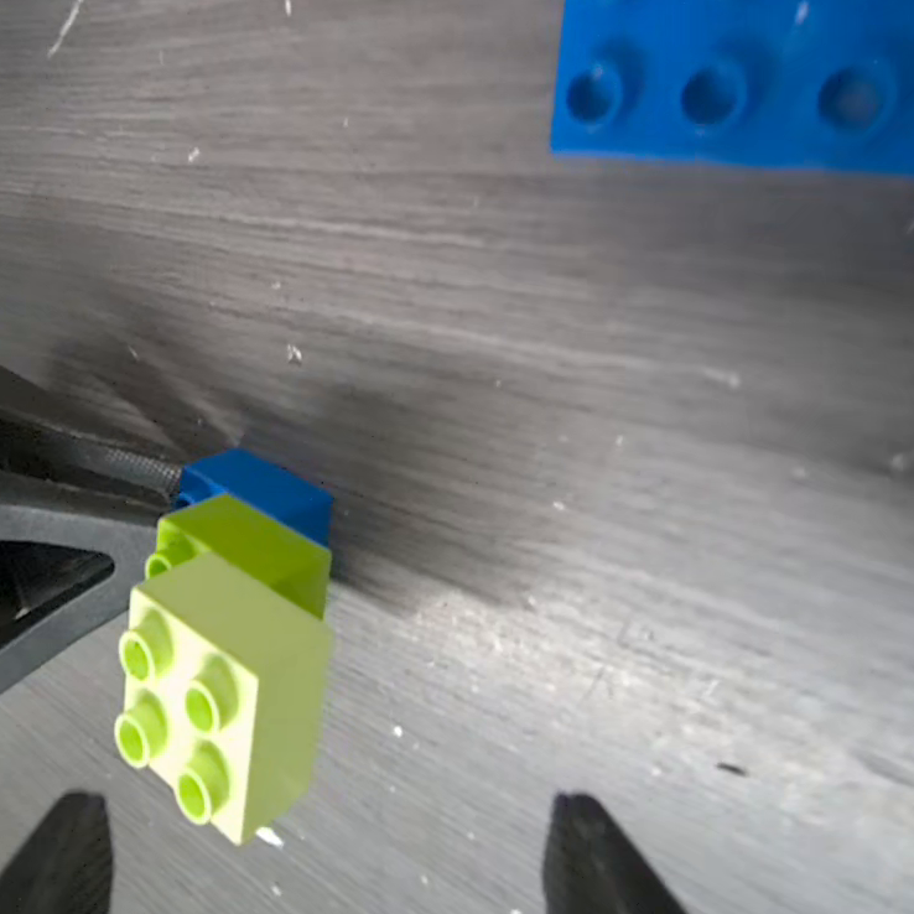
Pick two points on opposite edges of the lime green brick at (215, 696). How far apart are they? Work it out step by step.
True size ≈ 3.7 cm
Edges: (163, 779), (280, 595)
Apparent size = √((280 - 163)² + (779 - 595)²) = 218 px
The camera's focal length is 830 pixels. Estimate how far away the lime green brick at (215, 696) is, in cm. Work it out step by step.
Depth = focal length · true size / apparent size = 830 · 3.7 / 218 = 14.1 cm
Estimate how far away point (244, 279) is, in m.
0.202
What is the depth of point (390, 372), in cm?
17.8
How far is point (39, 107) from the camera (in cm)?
24.9
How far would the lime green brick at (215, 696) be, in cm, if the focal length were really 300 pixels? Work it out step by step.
Depth = focal length · true size / apparent size = 300 · 3.7 / 218 = 5.1 cm
